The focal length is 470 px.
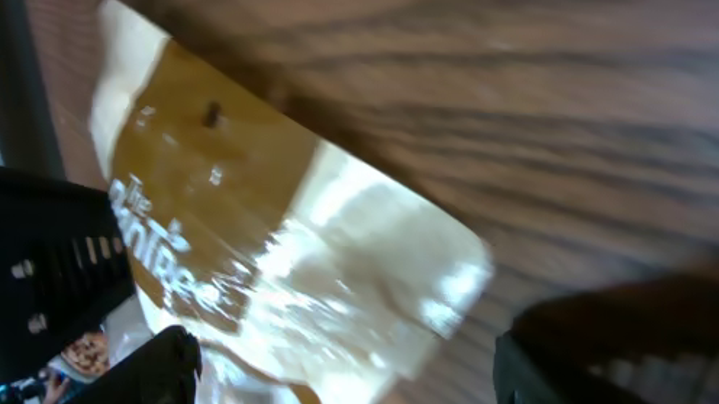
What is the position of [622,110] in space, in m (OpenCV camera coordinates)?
(0.039, -0.014, 0.069)

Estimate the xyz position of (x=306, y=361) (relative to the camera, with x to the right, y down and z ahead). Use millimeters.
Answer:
(-14, 42, 127)

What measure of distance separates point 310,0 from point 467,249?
7.0 centimetres

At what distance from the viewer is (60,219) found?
162mm

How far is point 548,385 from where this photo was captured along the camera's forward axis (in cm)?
7.3

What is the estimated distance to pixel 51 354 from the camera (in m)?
0.165

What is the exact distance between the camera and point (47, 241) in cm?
15.9

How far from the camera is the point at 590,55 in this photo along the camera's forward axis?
0.070 m

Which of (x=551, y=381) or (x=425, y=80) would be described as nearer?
(x=551, y=381)

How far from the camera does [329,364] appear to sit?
12.5 cm

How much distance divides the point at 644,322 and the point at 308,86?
0.295 feet

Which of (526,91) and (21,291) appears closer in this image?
(526,91)

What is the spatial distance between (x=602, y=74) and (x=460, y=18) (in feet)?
0.090

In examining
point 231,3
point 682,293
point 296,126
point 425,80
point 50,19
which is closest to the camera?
point 682,293

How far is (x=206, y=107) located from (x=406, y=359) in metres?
0.086

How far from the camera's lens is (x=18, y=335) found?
15.6 centimetres

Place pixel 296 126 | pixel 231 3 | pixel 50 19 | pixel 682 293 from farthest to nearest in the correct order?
1. pixel 50 19
2. pixel 231 3
3. pixel 296 126
4. pixel 682 293

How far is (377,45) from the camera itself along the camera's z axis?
101 millimetres

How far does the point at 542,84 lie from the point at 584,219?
23 millimetres

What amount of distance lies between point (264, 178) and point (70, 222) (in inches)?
3.57

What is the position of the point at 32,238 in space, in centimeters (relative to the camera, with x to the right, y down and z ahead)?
(-10.9, 1.2, 15.6)

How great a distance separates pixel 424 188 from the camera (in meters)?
0.102

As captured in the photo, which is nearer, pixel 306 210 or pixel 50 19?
pixel 306 210
